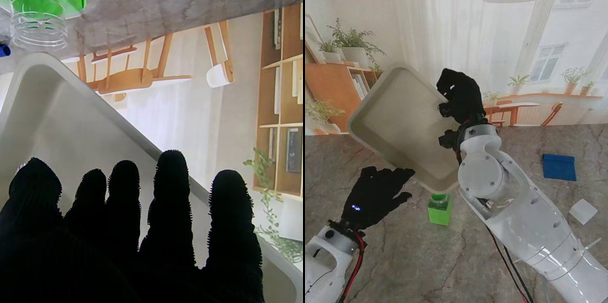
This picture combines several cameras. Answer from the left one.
Measured from the camera, the tray at column 72, row 126 is 233 millimeters away.
Out of the surface at column 121, row 93 and the surface at column 53, row 82, closest to the camera is the surface at column 53, row 82.
The range from the camera to the surface at column 101, row 78 is 647 millimeters.
The 3D distance between the surface at column 176, row 40 and the tray at column 72, row 126 comes to 419 millimeters.
The direct distance between the surface at column 218, row 116 and the surface at column 276, row 128 works out to 102 millimeters.
